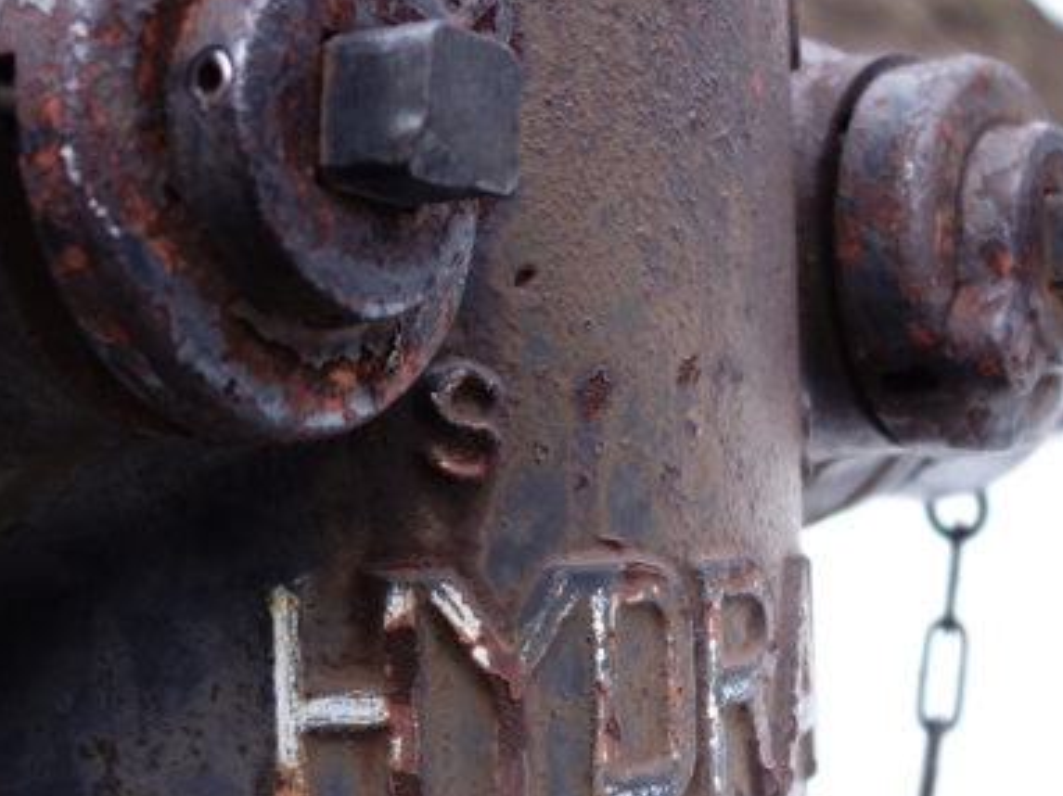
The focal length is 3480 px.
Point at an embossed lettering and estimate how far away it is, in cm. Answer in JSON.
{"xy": [624, 691], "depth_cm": 65.5}
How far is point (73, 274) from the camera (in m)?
0.59
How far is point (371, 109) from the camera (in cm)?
58.5
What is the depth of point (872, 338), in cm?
73.1
